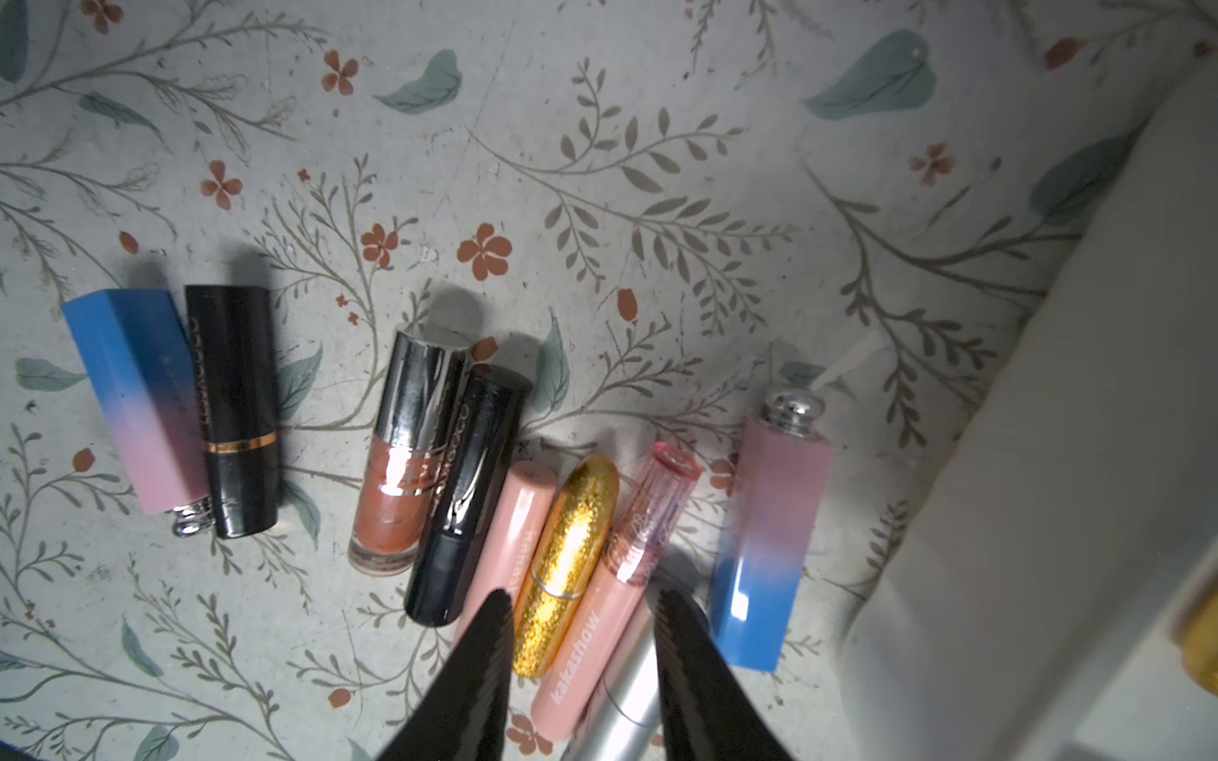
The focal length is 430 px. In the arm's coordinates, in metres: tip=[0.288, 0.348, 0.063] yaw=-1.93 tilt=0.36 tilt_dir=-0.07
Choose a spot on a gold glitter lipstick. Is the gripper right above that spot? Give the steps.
Gold glitter lipstick: pixel (566, 559)
Going straight down, the gripper lands at: (607, 526)
Error right in the image ≈ -0.012 m
Error up in the image ≈ -0.011 m
Image right, in the arm's axes = (cos(yaw), sin(yaw)) = (cos(-1.93), sin(-1.93)) = (-0.352, -0.936)
Image up, in the arm's axes = (-sin(yaw), cos(yaw)) = (0.936, -0.352)
Move = error right · image right + error up · image up = -0.012 · (-0.352, -0.936) + (-0.011) · (0.936, -0.352) = (-0.006, 0.015) m
Target = tip + move = (0.288, 0.348) + (-0.006, 0.015) = (0.282, 0.363) m
Length of the move = √((-0.006)² + 0.015²) = 0.016 m
Lined up (within 0.02 m)? 0.016 < 0.02, so yes
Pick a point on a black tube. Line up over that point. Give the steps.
Black tube: pixel (468, 494)
Going straight down, the gripper lands at: (607, 526)
Error right in the image ≈ -0.043 m
Error up in the image ≈ 0.009 m
Image right, in the arm's axes = (cos(yaw), sin(yaw)) = (cos(-1.93), sin(-1.93)) = (-0.352, -0.936)
Image up, in the arm's axes = (-sin(yaw), cos(yaw)) = (0.936, -0.352)
Move = error right · image right + error up · image up = -0.043 · (-0.352, -0.936) + 0.009 · (0.936, -0.352) = (0.024, 0.037) m
Target = tip + move = (0.288, 0.348) + (0.024, 0.037) = (0.312, 0.385) m
Length of the move = √(0.024² + 0.037²) = 0.044 m
Already lined up (within 0.02 m)? 0.044 ≥ 0.02, so no
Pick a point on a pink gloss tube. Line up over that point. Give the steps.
Pink gloss tube: pixel (612, 619)
Going straight down, the gripper lands at: (607, 526)
Error right in the image ≈ 0.003 m
Error up in the image ≈ -0.031 m
Image right, in the arm's axes = (cos(yaw), sin(yaw)) = (cos(-1.93), sin(-1.93)) = (-0.352, -0.936)
Image up, in the arm's axes = (-sin(yaw), cos(yaw)) = (0.936, -0.352)
Move = error right · image right + error up · image up = 0.003 · (-0.352, -0.936) + (-0.031) · (0.936, -0.352) = (-0.030, 0.008) m
Target = tip + move = (0.288, 0.348) + (-0.030, 0.008) = (0.258, 0.356) m
Length of the move = √((-0.030)² + 0.008²) = 0.031 m
Already lined up (within 0.02 m)? 0.031 ≥ 0.02, so no
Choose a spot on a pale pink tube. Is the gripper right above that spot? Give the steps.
Pale pink tube: pixel (506, 528)
Going straight down, the gripper lands at: (607, 526)
Error right in the image ≈ -0.032 m
Error up in the image ≈ -0.002 m
Image right, in the arm's axes = (cos(yaw), sin(yaw)) = (cos(-1.93), sin(-1.93)) = (-0.352, -0.936)
Image up, in the arm's axes = (-sin(yaw), cos(yaw)) = (0.936, -0.352)
Move = error right · image right + error up · image up = -0.032 · (-0.352, -0.936) + (-0.002) · (0.936, -0.352) = (0.009, 0.031) m
Target = tip + move = (0.288, 0.348) + (0.009, 0.031) = (0.297, 0.379) m
Length of the move = √(0.009² + 0.031²) = 0.032 m
Lined up (within 0.02 m)? 0.032 ≥ 0.02, so no
